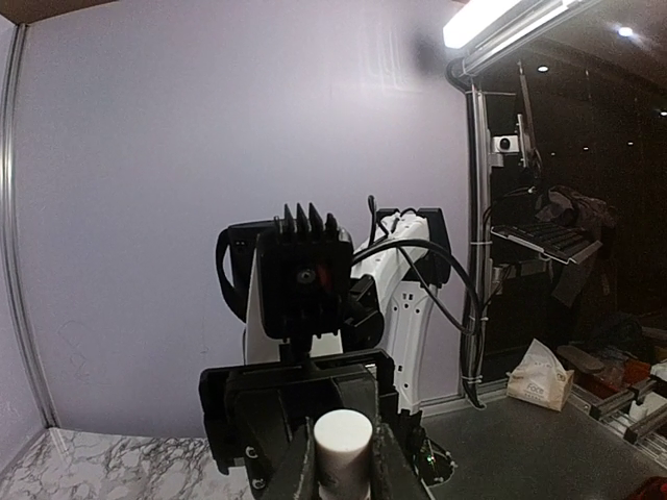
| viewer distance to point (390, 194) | 66.7cm |
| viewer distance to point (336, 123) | 63.1cm |
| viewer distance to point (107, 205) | 57.9cm |
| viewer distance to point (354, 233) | 66.4cm |
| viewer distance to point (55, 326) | 58.6cm |
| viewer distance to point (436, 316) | 72.1cm |
